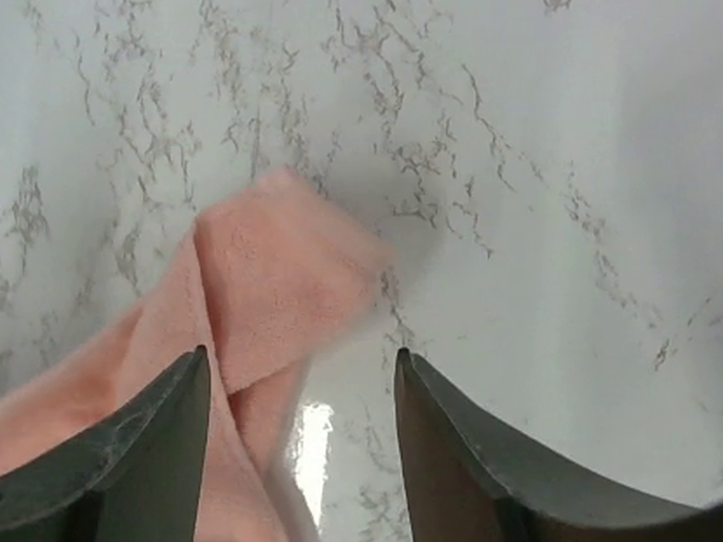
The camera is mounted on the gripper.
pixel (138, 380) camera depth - 0.308m
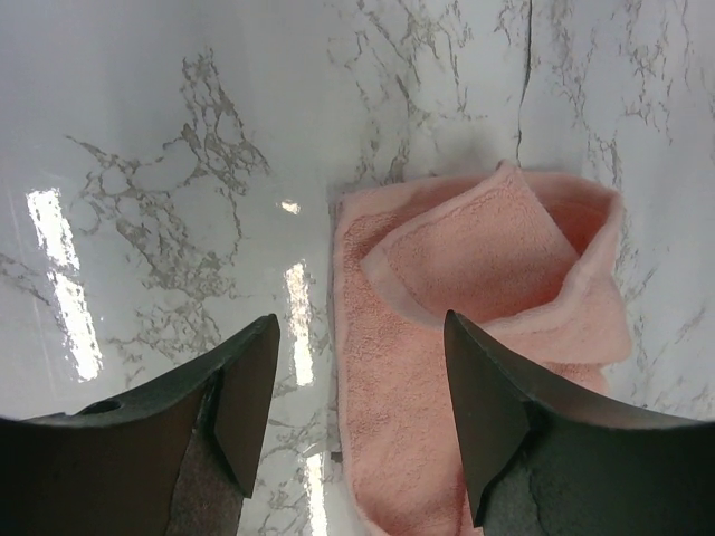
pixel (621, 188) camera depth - 0.270m
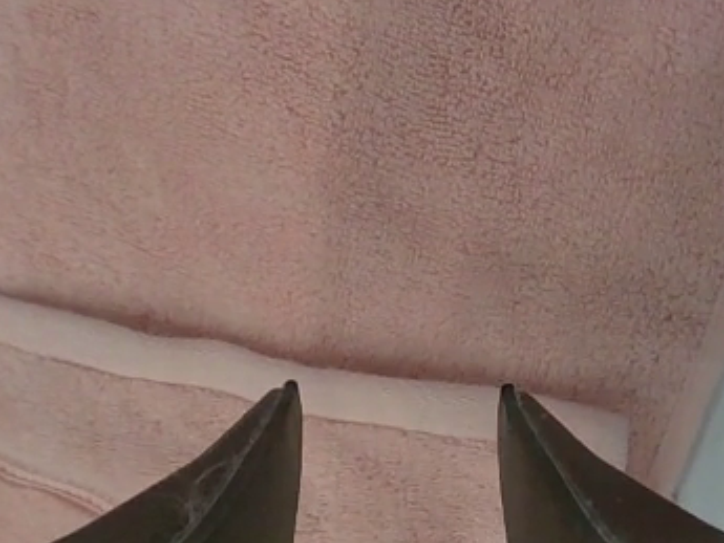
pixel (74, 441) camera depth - 0.249m
